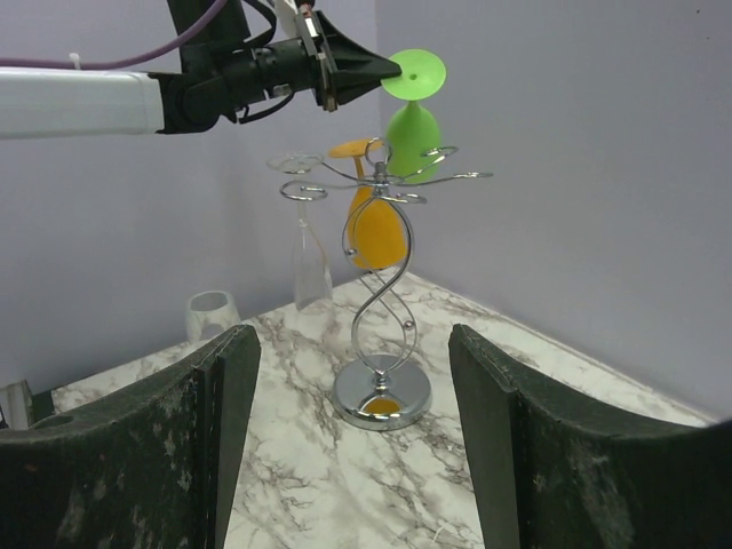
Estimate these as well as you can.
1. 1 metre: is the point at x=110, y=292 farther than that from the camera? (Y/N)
N
